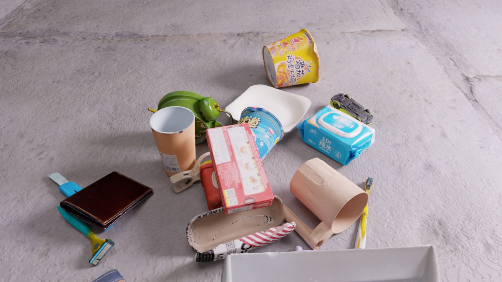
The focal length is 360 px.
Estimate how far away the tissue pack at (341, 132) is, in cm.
73.5
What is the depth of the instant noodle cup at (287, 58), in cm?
90.1
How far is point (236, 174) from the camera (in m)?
0.568
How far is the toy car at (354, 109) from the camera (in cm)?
82.1
